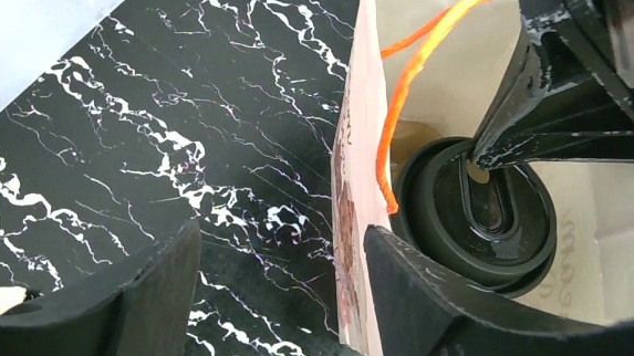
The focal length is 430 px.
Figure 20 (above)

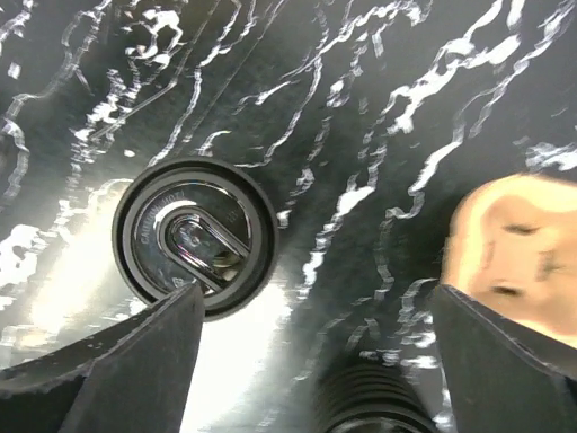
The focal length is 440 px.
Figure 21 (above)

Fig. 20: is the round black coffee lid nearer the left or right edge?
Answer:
right
